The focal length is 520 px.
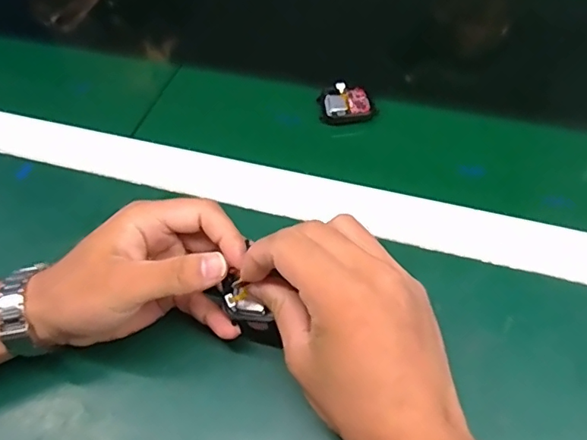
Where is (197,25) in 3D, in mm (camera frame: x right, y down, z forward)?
(-253, -512, 1389)

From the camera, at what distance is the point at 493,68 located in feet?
3.26

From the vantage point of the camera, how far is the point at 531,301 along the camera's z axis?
31.9 centimetres

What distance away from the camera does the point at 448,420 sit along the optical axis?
0.761 ft

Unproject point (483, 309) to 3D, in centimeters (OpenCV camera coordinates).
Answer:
(11.8, 5.5, 32.2)

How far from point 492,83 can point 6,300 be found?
94.9cm

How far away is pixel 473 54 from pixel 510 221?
0.74 m

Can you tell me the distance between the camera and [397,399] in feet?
0.73

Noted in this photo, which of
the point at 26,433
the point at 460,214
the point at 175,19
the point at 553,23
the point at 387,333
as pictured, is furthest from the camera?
the point at 175,19

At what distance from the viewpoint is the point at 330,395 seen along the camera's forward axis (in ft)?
0.77

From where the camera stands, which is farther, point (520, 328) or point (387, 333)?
point (520, 328)

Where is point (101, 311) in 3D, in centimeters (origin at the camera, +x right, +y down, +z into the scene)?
(-10.0, 4.8, 27.9)

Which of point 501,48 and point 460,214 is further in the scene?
point 501,48

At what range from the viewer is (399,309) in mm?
230

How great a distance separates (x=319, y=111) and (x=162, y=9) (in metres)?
1.06

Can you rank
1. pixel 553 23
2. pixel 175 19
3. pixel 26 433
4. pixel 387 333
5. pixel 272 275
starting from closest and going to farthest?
pixel 387 333 < pixel 272 275 < pixel 26 433 < pixel 553 23 < pixel 175 19

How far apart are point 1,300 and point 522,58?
3.156ft

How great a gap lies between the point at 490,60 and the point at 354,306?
91.1cm

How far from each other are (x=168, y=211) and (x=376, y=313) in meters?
0.14

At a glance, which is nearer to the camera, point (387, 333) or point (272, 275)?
point (387, 333)

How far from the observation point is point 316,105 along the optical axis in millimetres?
438

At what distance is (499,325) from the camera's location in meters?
0.31

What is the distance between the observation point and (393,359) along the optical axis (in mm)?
225
